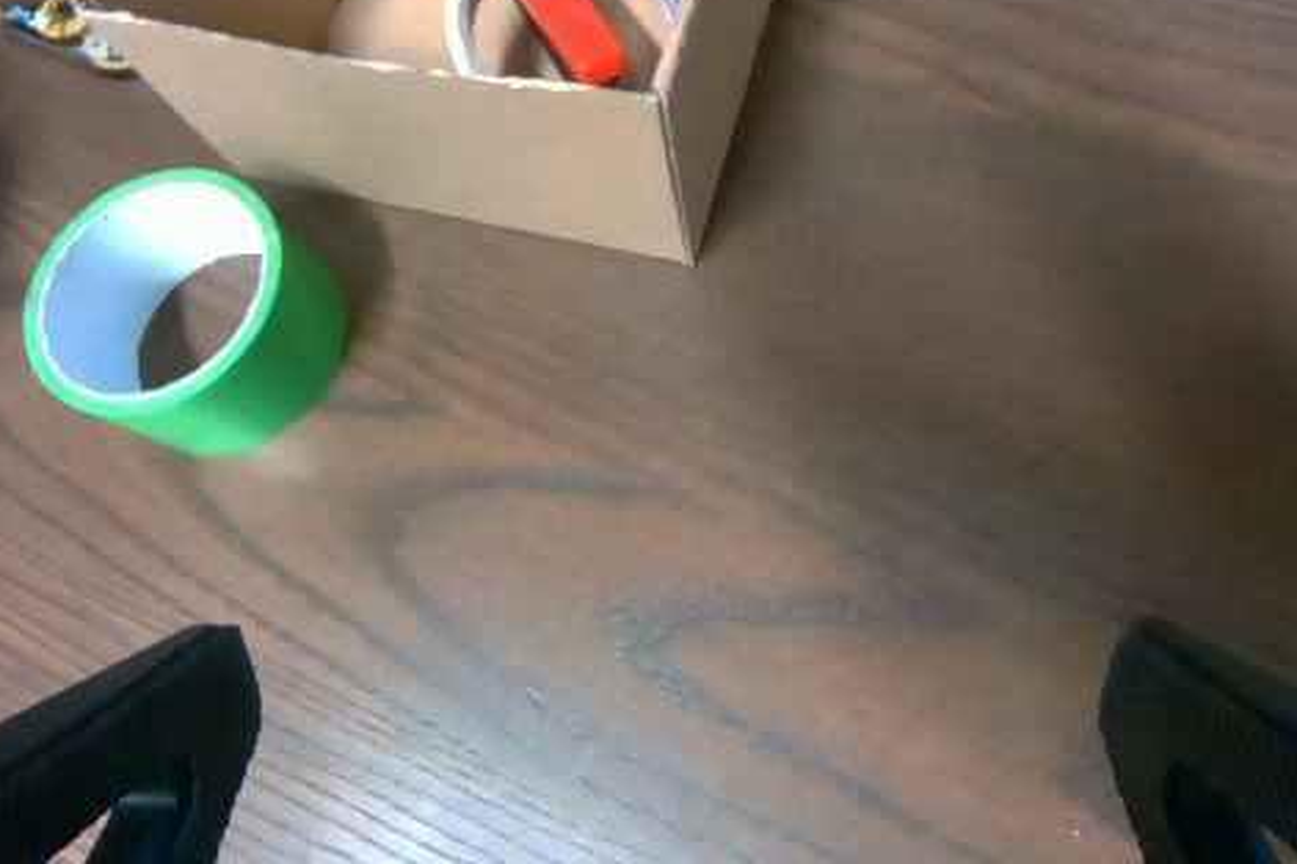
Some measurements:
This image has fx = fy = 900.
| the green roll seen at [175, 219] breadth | 10 centimeters |
